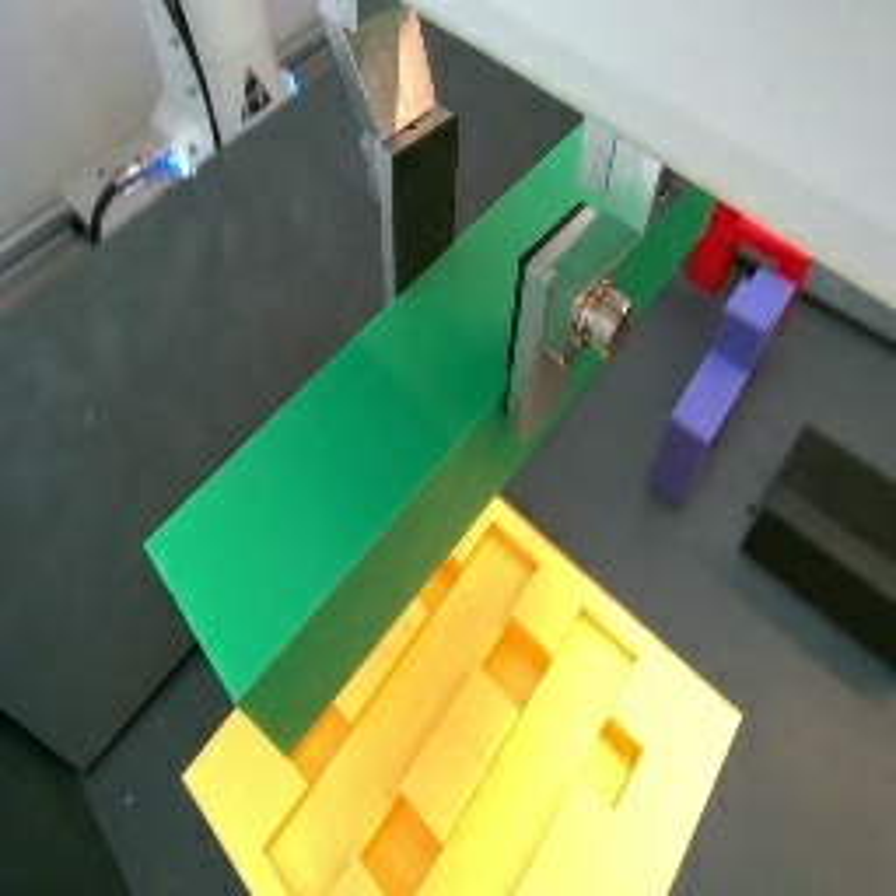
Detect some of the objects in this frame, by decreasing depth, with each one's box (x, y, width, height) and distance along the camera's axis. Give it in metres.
- red plastic block: [690, 203, 122, 91], 0.521 m
- black block: [742, 427, 154, 238], 0.411 m
- purple plastic block: [651, 354, 98, 150], 0.396 m
- purple plastic block: [714, 270, 80, 101], 0.389 m
- black block: [0, 77, 382, 693], 0.376 m
- yellow slotted board: [186, 500, 552, 396], 0.324 m

